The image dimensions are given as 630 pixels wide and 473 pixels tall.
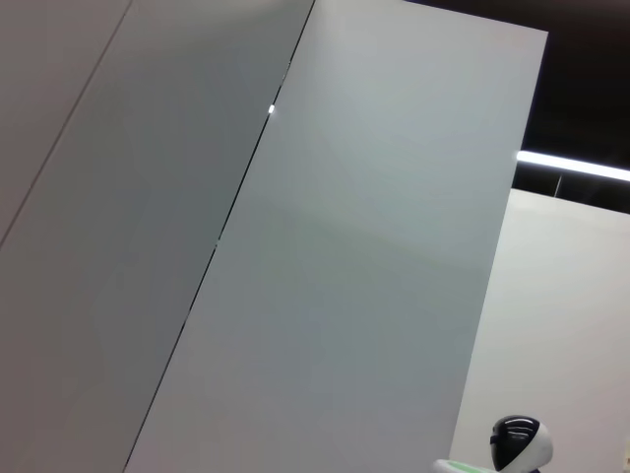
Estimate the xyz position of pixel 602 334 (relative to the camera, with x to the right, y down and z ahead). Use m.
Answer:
(1.394, 0.450, 2.869)

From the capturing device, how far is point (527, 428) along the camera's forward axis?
1.988 metres

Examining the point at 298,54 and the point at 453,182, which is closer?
the point at 453,182

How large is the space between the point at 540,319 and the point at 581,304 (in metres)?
0.213

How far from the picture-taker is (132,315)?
716 millimetres

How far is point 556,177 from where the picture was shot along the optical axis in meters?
4.124

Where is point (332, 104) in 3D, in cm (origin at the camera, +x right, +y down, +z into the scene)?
(3.9, -22.0, 98.2)

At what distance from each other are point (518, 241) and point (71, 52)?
9.409 ft

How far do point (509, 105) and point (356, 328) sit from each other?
1.414ft

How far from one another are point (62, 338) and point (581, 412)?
8.850ft

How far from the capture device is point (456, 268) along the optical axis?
86.8cm

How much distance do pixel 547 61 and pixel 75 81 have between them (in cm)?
354.1

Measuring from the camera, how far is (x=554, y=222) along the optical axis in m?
3.111

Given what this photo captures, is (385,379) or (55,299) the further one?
(385,379)

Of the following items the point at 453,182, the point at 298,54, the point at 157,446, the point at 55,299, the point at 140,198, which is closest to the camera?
the point at 55,299

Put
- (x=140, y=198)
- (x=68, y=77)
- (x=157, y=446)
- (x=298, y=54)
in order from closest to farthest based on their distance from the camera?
(x=68, y=77) < (x=140, y=198) < (x=157, y=446) < (x=298, y=54)

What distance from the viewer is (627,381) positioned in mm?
2775

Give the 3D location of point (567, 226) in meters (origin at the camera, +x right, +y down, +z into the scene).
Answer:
(1.326, -0.068, 3.098)

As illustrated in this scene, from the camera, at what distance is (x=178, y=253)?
789mm

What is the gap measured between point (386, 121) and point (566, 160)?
3574 mm

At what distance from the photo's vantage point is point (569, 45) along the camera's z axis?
11.098ft

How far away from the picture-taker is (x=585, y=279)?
297.9cm
